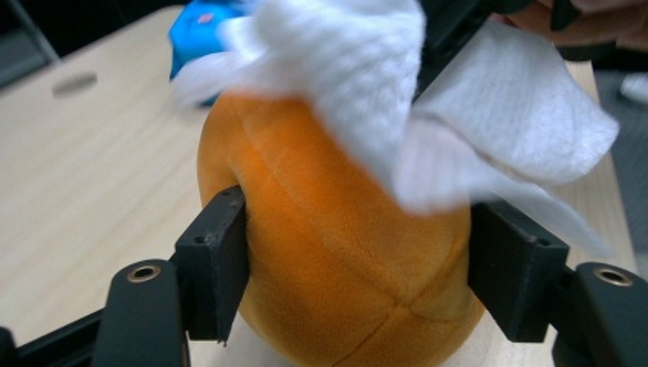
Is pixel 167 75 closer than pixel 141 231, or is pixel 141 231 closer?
pixel 141 231

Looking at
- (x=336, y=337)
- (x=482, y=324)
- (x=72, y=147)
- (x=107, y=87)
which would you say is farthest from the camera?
(x=107, y=87)

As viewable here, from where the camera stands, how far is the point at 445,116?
9.2cm

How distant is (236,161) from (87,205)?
0.679 feet

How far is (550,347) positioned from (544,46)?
0.386 feet

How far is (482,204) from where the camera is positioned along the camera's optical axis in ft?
0.27

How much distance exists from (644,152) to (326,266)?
142.4cm

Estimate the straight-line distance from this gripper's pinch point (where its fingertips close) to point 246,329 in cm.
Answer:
9.2

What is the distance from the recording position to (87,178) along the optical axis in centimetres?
25.7

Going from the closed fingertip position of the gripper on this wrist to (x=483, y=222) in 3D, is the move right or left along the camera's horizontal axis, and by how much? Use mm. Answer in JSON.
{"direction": "right", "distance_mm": 30}

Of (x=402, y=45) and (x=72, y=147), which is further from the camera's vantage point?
(x=72, y=147)

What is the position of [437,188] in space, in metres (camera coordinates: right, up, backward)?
(0.029, -0.001, -0.084)

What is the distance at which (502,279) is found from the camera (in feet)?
0.24

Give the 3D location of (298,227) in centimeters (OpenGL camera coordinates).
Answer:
(-0.6, -1.0, -7.7)

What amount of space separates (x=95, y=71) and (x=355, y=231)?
1.517 feet

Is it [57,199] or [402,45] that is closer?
[402,45]

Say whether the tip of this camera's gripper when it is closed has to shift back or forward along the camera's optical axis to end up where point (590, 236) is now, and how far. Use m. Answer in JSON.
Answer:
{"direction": "forward", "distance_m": 0.057}

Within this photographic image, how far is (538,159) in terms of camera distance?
9.5 cm

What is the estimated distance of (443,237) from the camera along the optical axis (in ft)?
0.26

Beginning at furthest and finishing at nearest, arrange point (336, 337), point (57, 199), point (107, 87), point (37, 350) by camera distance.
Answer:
point (107, 87) > point (57, 199) > point (336, 337) > point (37, 350)

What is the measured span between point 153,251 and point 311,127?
156 millimetres

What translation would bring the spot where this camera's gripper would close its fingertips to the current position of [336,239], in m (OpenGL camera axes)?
(-0.007, -0.005, 0.038)

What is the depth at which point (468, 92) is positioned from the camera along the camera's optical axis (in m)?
0.09

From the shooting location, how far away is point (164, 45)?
440 millimetres

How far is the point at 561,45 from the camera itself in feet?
0.44

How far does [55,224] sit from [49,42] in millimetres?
1921

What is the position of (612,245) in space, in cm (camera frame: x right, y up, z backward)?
(14.9, -3.2, -17.0)
